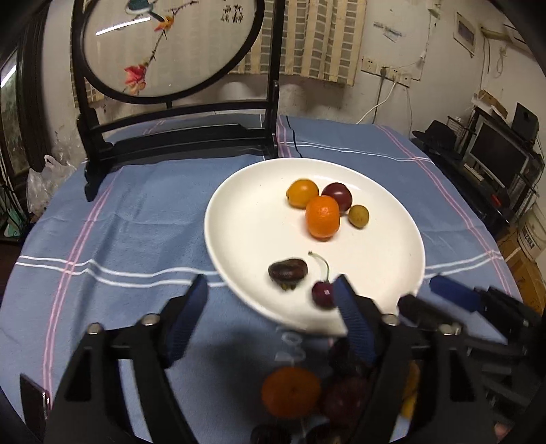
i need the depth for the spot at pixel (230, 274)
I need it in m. 0.168 m
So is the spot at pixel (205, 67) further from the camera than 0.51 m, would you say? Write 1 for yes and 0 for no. 0
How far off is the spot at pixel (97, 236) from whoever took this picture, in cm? 20.4 cm
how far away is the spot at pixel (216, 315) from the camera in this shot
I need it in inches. 6.7 in
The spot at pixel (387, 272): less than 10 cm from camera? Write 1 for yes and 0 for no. 0
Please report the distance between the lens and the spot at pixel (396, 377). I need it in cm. 4.3 cm
